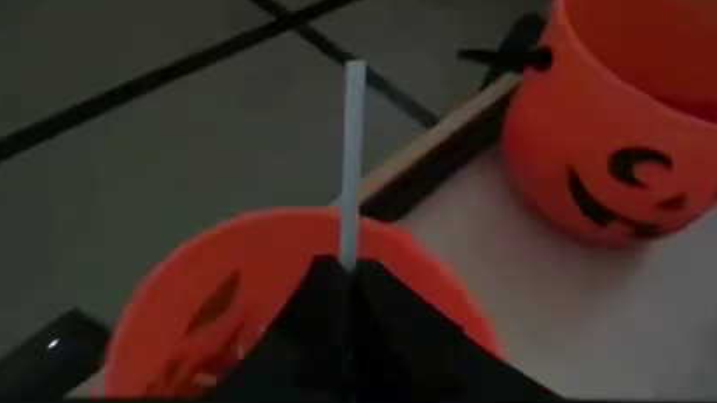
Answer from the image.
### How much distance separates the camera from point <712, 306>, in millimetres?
413 millimetres

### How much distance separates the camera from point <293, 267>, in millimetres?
264 millimetres

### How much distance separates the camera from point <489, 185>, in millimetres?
441 millimetres

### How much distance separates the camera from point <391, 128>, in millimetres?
1718 millimetres

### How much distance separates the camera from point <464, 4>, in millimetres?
2273 millimetres

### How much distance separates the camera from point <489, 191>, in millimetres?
437 millimetres

